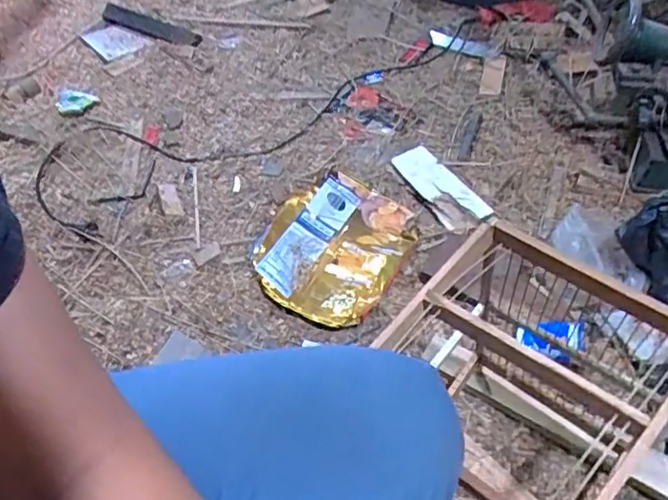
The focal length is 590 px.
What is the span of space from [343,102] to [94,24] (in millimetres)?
649

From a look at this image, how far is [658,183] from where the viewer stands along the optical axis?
1.010m

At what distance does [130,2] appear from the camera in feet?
4.707

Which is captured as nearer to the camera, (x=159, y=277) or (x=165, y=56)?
(x=159, y=277)

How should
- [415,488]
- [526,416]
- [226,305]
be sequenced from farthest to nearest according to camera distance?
[226,305], [526,416], [415,488]

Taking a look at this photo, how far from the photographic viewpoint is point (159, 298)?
0.937 meters

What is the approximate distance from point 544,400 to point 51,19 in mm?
1336

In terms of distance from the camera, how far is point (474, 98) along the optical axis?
1259mm

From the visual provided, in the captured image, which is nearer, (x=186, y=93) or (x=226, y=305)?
(x=226, y=305)

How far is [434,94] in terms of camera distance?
1.336 m

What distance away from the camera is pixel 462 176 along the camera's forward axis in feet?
3.697

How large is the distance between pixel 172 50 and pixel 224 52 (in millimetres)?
113

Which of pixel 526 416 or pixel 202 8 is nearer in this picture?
pixel 526 416

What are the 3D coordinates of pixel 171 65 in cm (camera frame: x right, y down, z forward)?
(-35.9, -40.9, 130.4)

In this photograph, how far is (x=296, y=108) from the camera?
1.193 metres

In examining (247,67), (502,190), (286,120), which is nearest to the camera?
(502,190)

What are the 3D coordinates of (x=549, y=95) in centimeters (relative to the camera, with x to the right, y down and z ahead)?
(46.0, -33.0, 126.0)

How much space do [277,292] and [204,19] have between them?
0.818m

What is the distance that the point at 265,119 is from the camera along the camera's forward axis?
119.8 centimetres

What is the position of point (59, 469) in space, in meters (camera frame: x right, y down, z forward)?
(-0.121, 0.097, 0.260)

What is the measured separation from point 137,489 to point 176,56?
1.182 m

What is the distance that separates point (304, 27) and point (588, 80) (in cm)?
66.1

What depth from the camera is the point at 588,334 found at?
2.893ft
